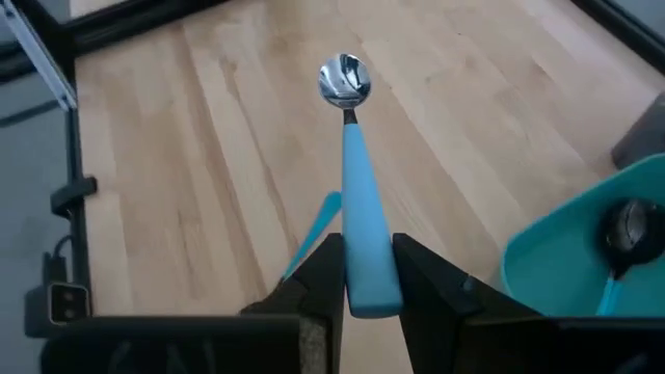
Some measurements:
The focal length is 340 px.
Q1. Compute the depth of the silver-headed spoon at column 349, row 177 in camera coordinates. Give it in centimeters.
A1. 13.0 centimetres

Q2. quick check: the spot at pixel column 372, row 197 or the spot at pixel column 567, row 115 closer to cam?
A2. The spot at pixel column 372, row 197

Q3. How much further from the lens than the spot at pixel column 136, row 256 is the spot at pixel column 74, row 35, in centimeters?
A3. 15.8 centimetres

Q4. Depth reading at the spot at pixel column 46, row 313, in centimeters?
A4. 31.2 centimetres

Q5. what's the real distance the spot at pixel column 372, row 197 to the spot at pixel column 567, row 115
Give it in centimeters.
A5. 39.7 centimetres

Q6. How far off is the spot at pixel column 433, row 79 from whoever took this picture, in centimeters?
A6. 44.5 centimetres

